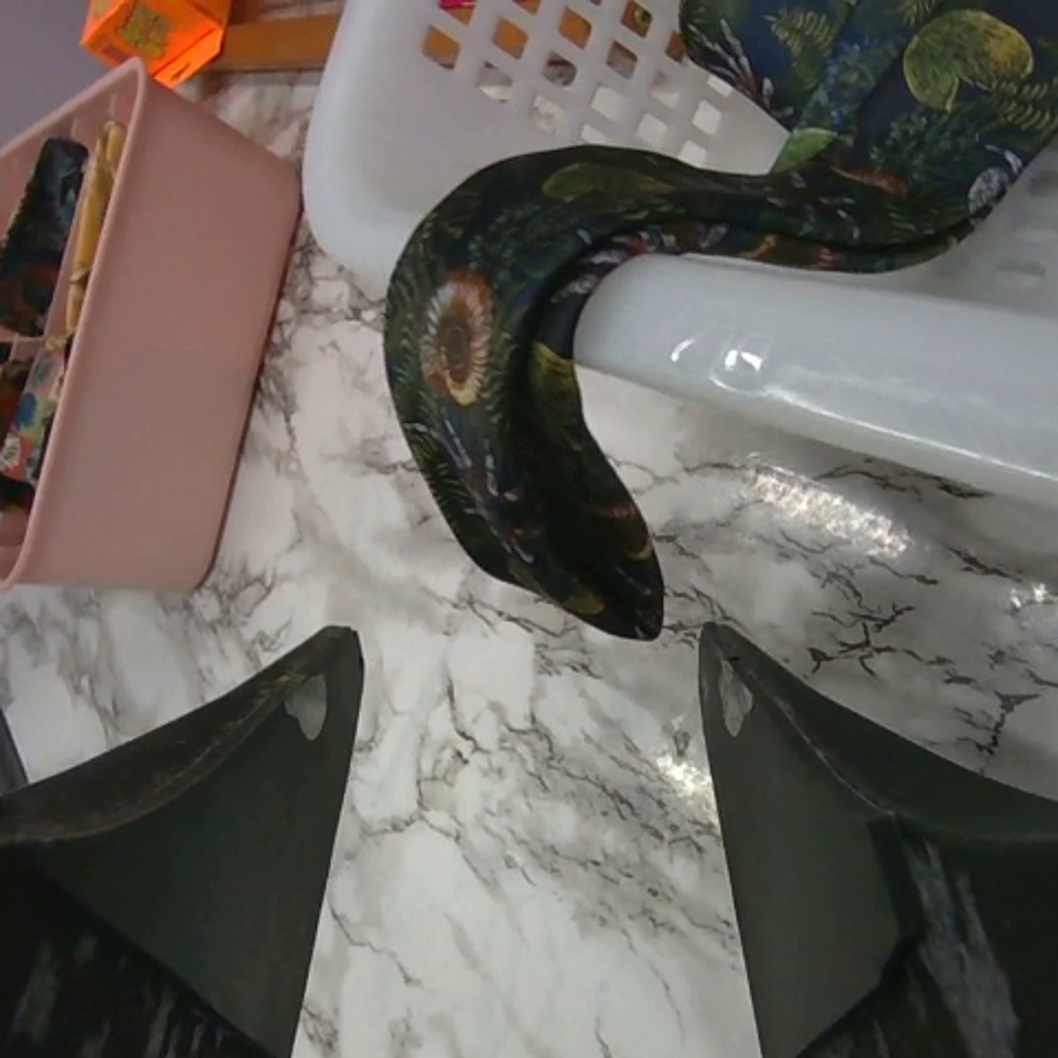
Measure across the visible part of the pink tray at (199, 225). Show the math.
True span ≈ 21.4 cm
Edge pixels: (42, 582), (165, 88)
Span in the image = √((165 − 42)² + (582 − 88)²) = 509 px
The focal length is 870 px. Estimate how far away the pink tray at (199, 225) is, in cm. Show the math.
Distance = focal length × true span / span in the image = 870 × 21.4 / 509 = 36.6 cm
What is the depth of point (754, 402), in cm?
10.0
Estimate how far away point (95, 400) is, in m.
0.357
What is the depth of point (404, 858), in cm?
28.4
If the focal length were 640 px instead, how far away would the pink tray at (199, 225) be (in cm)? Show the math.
Distance = focal length × true span / span in the image = 640 × 21.4 / 509 = 26.9 cm
